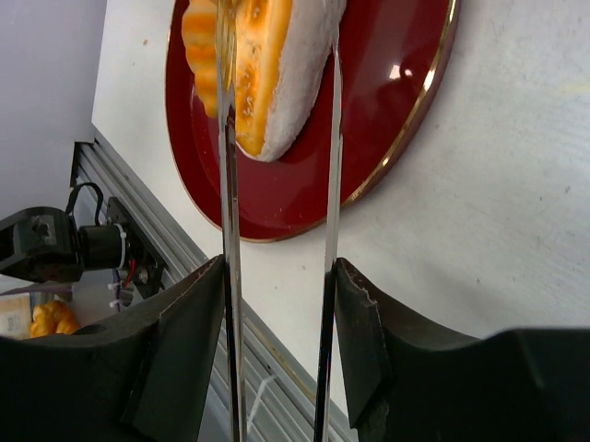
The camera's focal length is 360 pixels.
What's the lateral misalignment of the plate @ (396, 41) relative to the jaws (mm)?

Close to 65 mm to the right.

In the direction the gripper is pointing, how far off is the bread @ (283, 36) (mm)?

Roughly 151 mm.

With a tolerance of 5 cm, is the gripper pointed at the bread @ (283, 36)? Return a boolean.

true

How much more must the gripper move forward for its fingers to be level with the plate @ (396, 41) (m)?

0.135 m from the fingertips.

